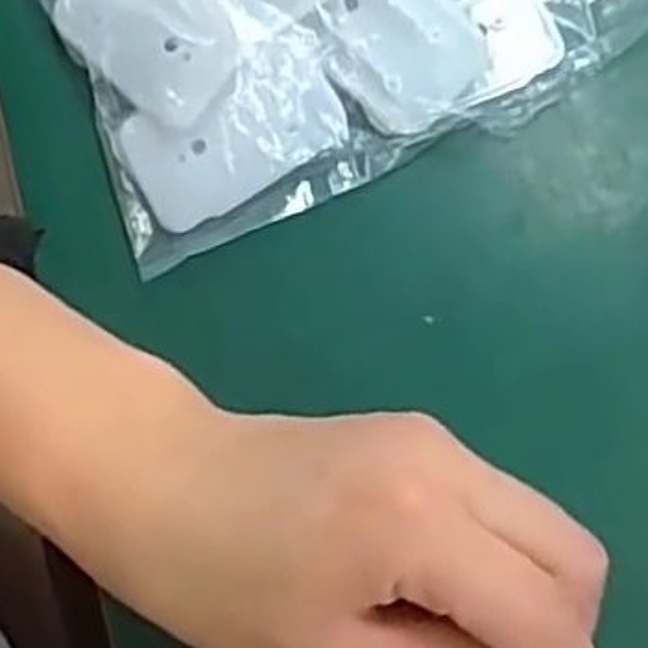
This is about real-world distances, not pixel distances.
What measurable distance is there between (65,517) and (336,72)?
162mm

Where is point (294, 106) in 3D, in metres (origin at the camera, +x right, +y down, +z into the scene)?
(-0.009, -0.069, 0.362)

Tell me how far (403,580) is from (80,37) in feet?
0.724

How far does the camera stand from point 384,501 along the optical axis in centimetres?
25.3

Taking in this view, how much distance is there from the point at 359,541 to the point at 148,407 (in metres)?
0.066

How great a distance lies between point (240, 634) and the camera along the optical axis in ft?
0.884

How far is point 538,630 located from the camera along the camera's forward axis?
256mm

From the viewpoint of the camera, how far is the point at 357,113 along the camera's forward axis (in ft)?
1.204

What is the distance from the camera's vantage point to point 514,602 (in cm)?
25.6

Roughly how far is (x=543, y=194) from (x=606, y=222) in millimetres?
22

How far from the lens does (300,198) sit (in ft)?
1.218

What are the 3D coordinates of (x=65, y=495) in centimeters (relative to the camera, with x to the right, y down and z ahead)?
(-6.0, 3.9, 27.8)

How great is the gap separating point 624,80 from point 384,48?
0.081 metres

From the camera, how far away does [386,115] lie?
1.202 feet

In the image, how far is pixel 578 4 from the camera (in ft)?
1.251

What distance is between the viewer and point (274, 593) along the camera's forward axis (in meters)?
0.261

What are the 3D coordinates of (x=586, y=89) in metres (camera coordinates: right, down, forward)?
(0.087, -0.077, 0.377)
